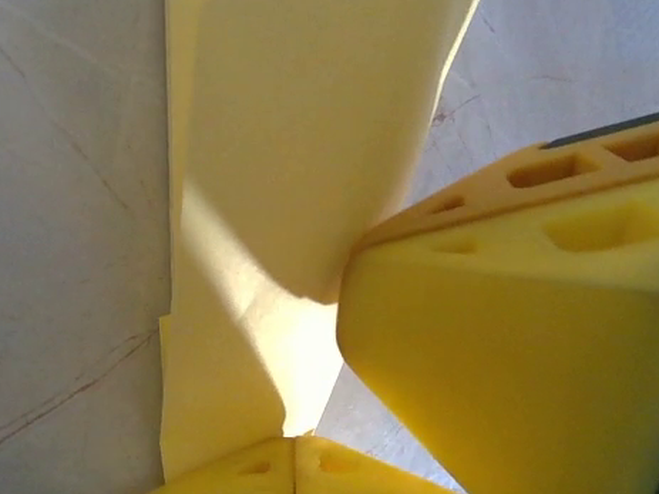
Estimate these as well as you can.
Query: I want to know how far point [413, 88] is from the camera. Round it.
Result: approx. 10cm
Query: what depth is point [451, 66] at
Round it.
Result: approx. 11cm
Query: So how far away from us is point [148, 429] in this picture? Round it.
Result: approx. 7cm
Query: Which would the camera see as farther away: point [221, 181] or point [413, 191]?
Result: point [413, 191]
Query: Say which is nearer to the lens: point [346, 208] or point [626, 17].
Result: point [346, 208]
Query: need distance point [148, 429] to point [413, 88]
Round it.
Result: approx. 7cm
